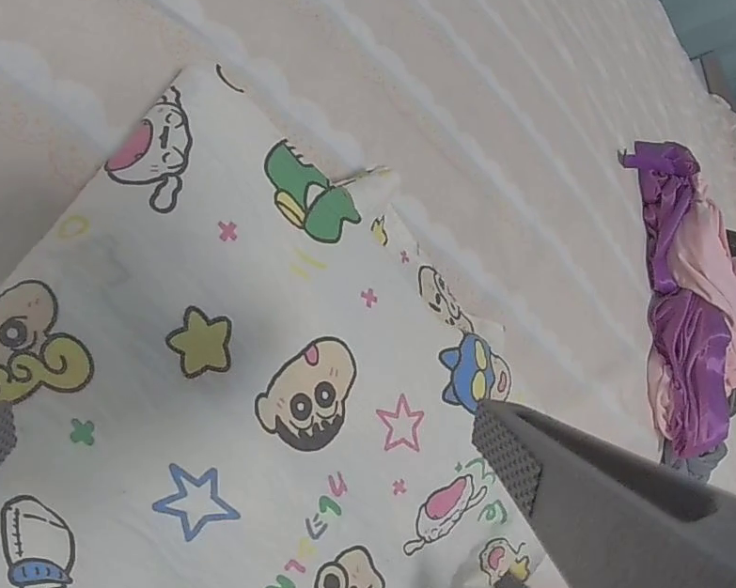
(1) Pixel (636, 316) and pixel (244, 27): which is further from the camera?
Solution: It would be pixel (636, 316).
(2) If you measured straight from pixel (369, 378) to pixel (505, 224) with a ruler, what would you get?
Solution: That's roughly 195 mm.
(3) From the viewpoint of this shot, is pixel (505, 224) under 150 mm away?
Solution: Nope
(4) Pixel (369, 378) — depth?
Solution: Roughly 208 mm from the viewpoint.
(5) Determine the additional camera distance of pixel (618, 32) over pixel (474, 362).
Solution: Pixel (618, 32) is 431 mm farther back.
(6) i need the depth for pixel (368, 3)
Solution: 278 mm or so.
